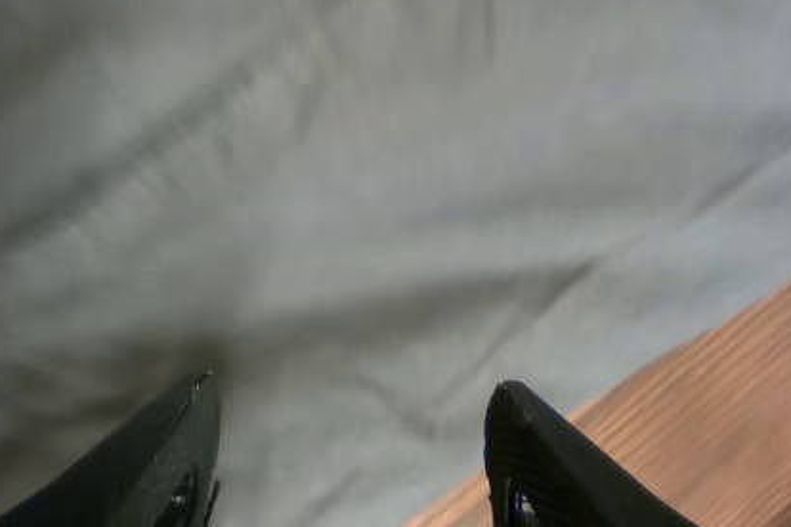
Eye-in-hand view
**Question:** Along the gripper's pointing direction, how far is the fingertip plane from the grey garment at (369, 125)? I need it in centimetres. Format: JSON
**Answer:** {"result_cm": 14.4}

